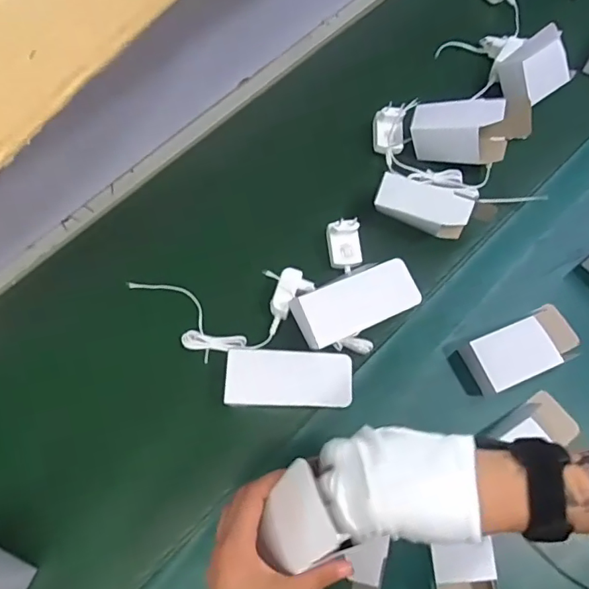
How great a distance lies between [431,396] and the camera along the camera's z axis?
624 mm

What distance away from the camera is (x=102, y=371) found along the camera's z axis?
0.75 m

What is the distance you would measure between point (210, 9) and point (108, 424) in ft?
2.02

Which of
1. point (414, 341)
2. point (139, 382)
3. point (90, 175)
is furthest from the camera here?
point (139, 382)

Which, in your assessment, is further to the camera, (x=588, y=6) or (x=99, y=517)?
(x=588, y=6)

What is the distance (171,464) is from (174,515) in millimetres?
69

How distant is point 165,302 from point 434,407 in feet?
1.44

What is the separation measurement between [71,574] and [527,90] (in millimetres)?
880

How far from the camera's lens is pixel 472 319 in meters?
0.66

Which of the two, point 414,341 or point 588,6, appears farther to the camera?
point 588,6

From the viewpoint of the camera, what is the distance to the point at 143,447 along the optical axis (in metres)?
0.75

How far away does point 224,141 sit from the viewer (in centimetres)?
83.0

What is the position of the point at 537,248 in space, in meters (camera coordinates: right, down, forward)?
(0.327, -0.062, 0.685)

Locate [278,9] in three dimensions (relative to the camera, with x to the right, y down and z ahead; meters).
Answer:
(-0.024, -0.446, 0.795)

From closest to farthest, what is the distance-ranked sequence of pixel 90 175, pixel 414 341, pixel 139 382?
pixel 414 341 → pixel 90 175 → pixel 139 382

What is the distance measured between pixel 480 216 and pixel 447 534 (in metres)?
0.44

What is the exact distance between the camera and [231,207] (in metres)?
0.84

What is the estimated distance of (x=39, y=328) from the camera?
713 millimetres

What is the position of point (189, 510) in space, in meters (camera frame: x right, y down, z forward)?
(-0.151, 0.312, 0.733)

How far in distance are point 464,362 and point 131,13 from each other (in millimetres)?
528

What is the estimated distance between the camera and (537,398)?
0.60 m

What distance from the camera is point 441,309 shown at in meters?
0.64
